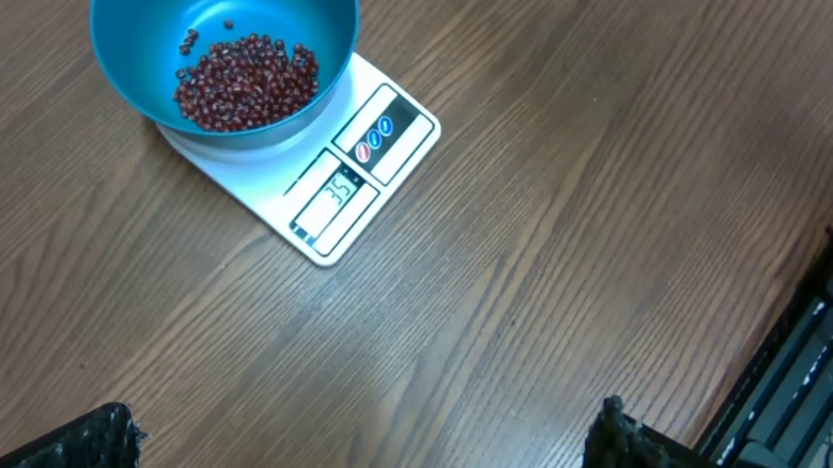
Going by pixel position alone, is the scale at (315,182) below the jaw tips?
No
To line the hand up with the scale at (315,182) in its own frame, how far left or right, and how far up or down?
Left: 1.6 inches / down: 1.3 inches
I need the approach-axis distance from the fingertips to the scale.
~11.1 inches
